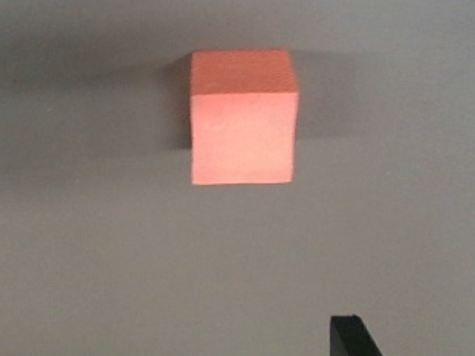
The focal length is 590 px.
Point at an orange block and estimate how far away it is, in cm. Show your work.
Position in the image: (245, 89)
Edges: (243, 51), (246, 183)
Size in pixels = √((246 - 243)² + (183 - 51)²) = 132 px
Physical size ≈ 8.1 cm
Distance = focal length · physical size / size in pixels = 590 · 8.1 / 132 = 36.2 cm
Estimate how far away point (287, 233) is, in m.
0.446
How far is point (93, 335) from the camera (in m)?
0.507
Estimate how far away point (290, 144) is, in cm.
34.3
